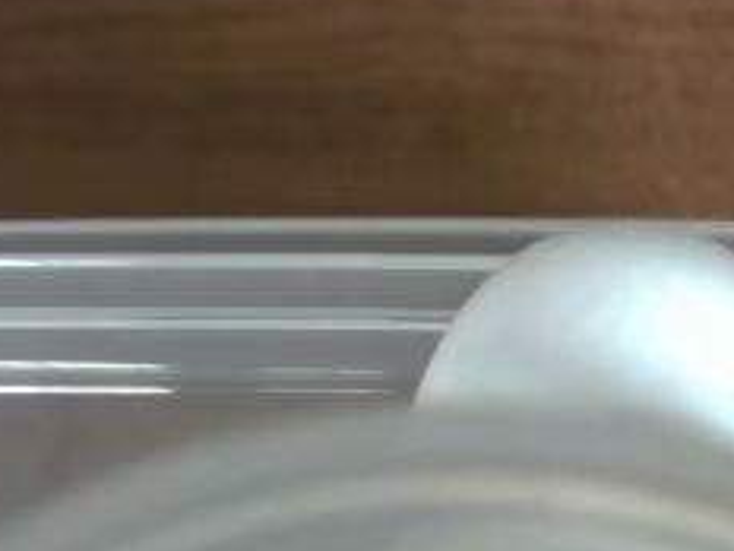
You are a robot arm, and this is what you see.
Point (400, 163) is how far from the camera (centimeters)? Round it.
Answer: 22 centimeters
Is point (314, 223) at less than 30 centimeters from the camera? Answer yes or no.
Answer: yes
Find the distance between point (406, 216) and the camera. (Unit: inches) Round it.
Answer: 9 inches
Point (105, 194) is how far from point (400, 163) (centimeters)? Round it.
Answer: 7 centimeters
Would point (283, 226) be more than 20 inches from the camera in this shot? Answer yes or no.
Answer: no
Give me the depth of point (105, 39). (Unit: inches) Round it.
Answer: 10 inches
